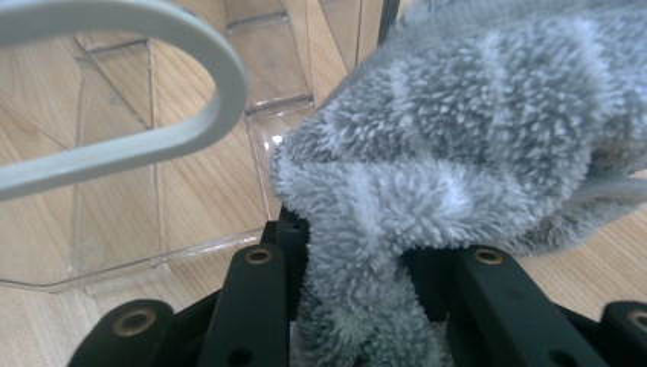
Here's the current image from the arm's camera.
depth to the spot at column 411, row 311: 7.9 cm.
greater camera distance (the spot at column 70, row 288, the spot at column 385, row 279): The spot at column 70, row 288.
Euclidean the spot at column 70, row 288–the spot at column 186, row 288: 5.9 cm.
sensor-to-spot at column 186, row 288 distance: 15.9 cm.
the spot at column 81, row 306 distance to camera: 15.8 cm.
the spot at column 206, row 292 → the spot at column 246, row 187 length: 5.6 cm.
